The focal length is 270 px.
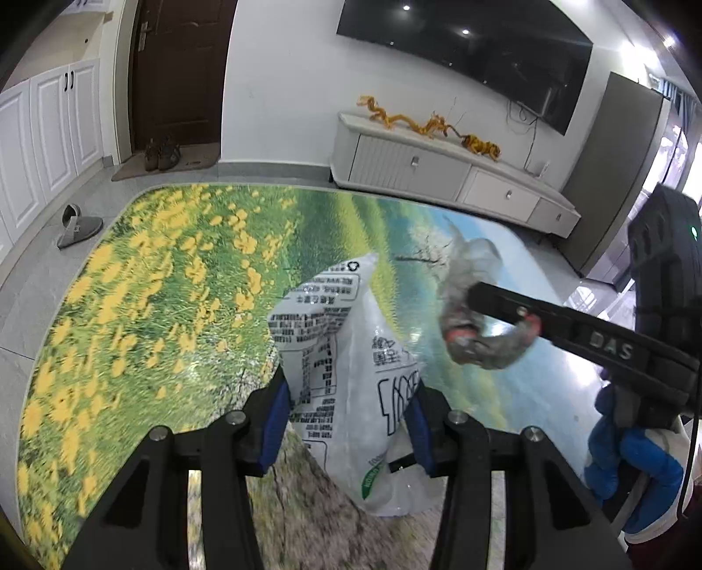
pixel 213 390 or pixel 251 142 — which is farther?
pixel 251 142

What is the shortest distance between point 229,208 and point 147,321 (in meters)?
0.162

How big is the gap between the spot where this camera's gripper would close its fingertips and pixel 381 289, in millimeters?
112

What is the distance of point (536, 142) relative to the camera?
1.249 m

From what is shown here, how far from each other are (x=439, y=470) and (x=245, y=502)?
5.4 cm

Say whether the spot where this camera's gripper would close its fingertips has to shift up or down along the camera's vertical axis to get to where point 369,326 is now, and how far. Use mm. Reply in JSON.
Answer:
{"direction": "up", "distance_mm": 24}

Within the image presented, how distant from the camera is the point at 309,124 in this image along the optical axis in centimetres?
114.0

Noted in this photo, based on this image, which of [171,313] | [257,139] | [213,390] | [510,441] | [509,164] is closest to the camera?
[510,441]

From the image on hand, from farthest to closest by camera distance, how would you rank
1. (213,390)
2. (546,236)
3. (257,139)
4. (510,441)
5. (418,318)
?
(546,236) → (257,139) → (418,318) → (213,390) → (510,441)

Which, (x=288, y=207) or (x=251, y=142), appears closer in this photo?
(x=288, y=207)

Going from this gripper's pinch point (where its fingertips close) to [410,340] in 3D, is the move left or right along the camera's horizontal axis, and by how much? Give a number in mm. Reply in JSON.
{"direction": "right", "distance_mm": 48}

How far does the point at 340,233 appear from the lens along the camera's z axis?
273 millimetres

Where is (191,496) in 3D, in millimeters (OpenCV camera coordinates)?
(-85, 109, 97)

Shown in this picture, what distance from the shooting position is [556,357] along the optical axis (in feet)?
0.720

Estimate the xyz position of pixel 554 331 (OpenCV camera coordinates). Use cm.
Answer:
(9.3, 1.6, 9.5)

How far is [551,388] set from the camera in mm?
191

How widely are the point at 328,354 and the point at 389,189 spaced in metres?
1.204

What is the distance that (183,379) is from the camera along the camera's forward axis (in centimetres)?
14.2

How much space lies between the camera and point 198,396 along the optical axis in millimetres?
138

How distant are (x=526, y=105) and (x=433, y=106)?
24.51 inches

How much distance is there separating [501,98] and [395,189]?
93.0 centimetres

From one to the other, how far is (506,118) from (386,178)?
0.941m

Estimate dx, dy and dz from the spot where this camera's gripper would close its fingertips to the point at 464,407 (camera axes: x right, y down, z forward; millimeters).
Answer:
(84, 45, 38)

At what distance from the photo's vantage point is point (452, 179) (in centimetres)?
116.1

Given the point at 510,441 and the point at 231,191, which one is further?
the point at 231,191

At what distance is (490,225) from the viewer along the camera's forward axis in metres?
0.381

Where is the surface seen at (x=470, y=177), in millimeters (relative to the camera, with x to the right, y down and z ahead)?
(616, -595, 1165)
